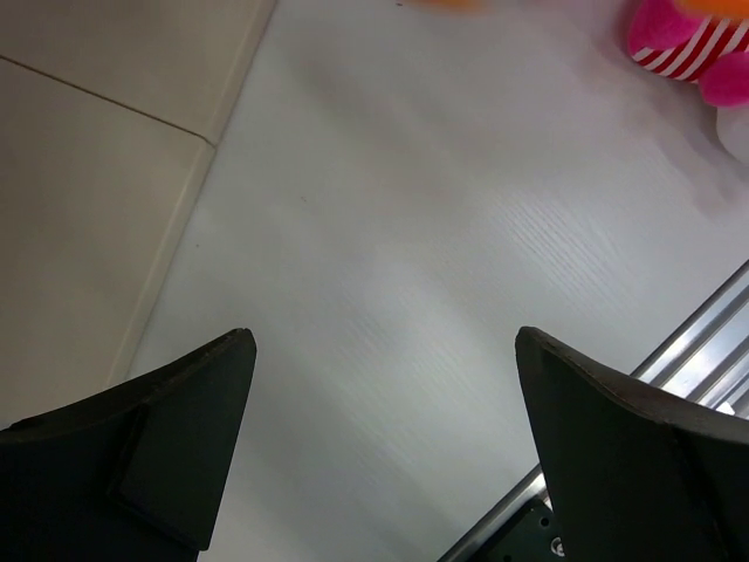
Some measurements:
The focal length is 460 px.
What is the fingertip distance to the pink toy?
318 mm
